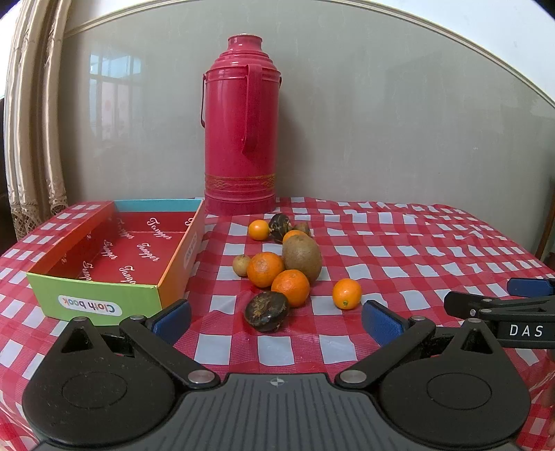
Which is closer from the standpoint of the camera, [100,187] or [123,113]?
[123,113]

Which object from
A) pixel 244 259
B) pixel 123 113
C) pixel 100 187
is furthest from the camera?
pixel 100 187

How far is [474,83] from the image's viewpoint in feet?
1.65

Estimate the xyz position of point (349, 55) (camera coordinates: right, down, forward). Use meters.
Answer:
(0.174, -0.448, 0.497)

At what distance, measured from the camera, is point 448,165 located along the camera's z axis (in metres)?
0.61

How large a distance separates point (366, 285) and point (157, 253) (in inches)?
11.26

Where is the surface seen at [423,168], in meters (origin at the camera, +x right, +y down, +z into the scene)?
(0.402, -0.196, 0.619)

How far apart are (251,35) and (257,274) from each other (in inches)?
17.36

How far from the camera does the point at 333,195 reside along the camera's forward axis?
2.105ft

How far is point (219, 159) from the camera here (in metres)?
0.45

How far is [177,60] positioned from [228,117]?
0.921ft

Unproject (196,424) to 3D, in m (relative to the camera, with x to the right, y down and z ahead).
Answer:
(-0.017, 0.039, 0.043)

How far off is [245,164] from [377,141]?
1.170 feet

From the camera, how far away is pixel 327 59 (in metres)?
0.50

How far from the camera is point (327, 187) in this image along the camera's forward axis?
0.63m

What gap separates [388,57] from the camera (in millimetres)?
495

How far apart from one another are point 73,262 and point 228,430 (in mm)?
337

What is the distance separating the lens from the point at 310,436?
41 millimetres

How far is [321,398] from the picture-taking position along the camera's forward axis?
53 millimetres

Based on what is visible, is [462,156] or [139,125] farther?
[462,156]

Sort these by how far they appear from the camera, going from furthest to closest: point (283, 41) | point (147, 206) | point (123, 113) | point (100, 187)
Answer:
point (100, 187), point (123, 113), point (283, 41), point (147, 206)

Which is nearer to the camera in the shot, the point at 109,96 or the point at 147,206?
the point at 147,206

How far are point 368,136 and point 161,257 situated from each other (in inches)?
21.31
